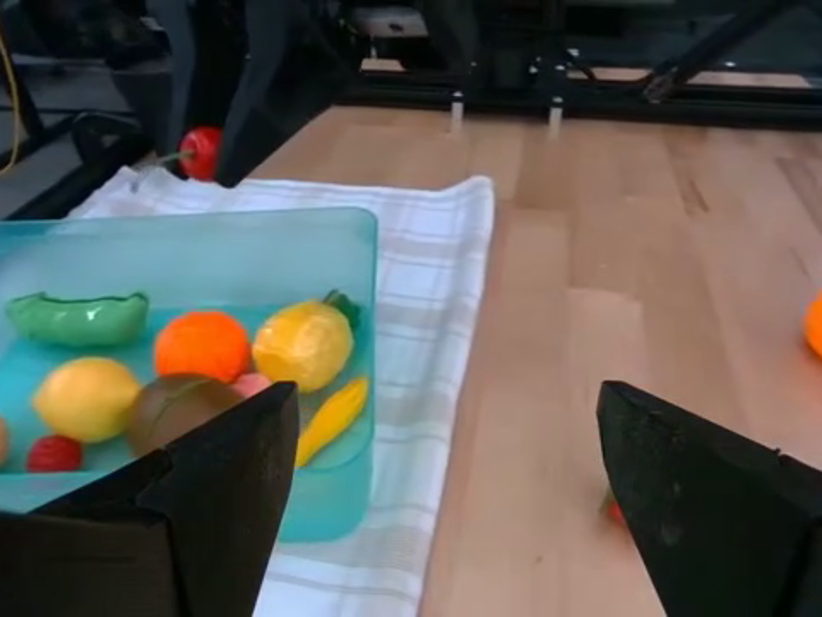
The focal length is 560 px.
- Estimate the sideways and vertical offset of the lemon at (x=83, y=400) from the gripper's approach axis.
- Left by 16.3 cm / down by 7.6 cm.
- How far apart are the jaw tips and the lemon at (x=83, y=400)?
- 22.9 cm.
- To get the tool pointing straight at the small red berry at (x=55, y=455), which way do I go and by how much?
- Left by 17.3 cm / down by 9.8 cm.
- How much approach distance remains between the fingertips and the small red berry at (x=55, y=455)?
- 12.8 cm.
